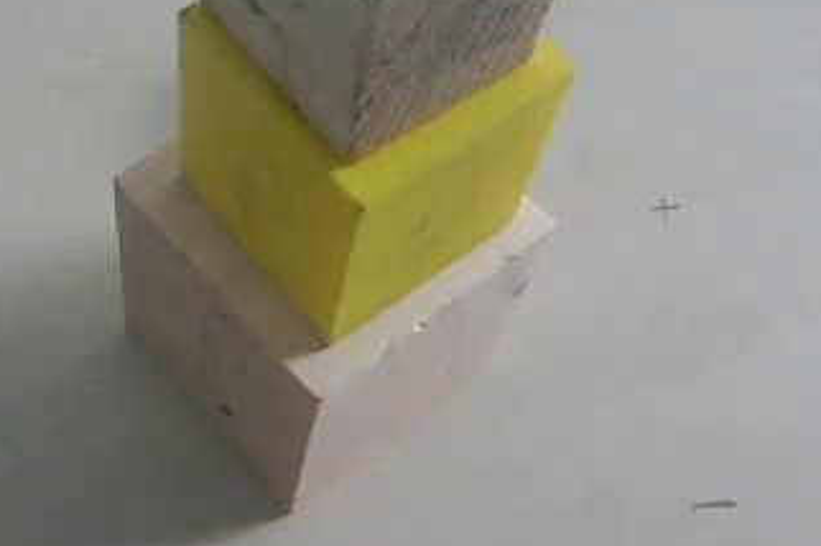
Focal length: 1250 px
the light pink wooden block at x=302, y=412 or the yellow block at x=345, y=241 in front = The yellow block
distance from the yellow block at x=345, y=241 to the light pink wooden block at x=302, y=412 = 0.059 m
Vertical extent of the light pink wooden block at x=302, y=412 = 0.080 m
